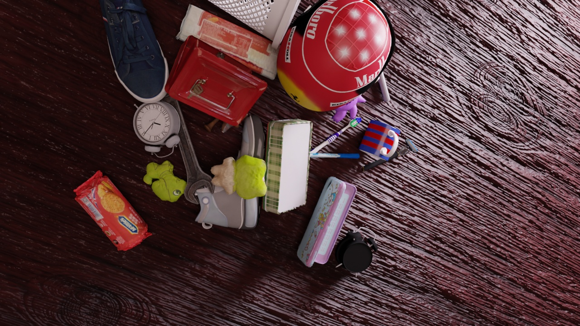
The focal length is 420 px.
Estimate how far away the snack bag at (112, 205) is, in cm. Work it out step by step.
Edges: (85, 181), (139, 244)
Real size parallel to the image plane ≈ 17.4 cm
Size in the image = √((139 − 85)² + (244 − 181)²) = 83 px
Depth = focal length × real size / size in the image = 420 × 17.4 / 83 = 88.0 cm
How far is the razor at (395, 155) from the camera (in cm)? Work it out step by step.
Edges: (362, 169), (418, 149)
Real size parallel to the image plane ≈ 14.6 cm
Size in the image = √((418 − 362)² + (169 − 149)²) = 59 px
Depth = focal length × real size / size in the image = 420 × 14.6 / 59 = 103.9 cm
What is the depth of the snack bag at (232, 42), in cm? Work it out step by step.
Edges: (181, 21), (276, 62)
Real size parallel to the image plane ≈ 22.3 cm
Size in the image = √((276 − 181)² + (62 − 21)²) = 103 px
Depth = focal length × real size / size in the image = 420 × 22.3 / 103 = 90.9 cm
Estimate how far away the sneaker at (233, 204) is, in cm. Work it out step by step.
Edges: (249, 115), (238, 228)
Real size parallel to the image plane ≈ 25.3 cm
Size in the image = √((249 − 238)² + (228 − 115)²) = 114 px
Depth = focal length × real size / size in the image = 420 × 25.3 / 114 = 93.2 cm
